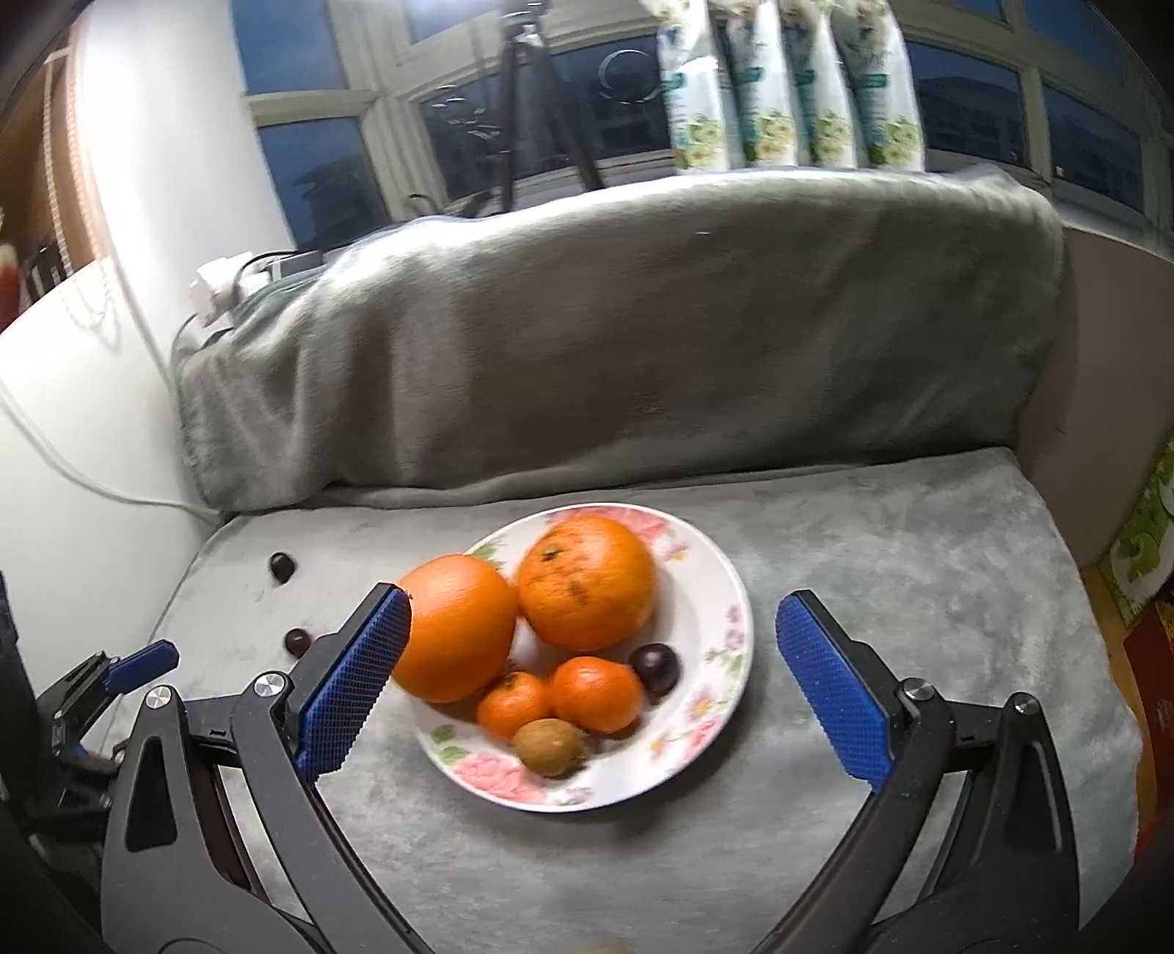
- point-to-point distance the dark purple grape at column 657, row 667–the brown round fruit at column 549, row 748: 64 mm
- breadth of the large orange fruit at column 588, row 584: 68 mm
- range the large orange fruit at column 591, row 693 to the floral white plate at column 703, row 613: 72 mm
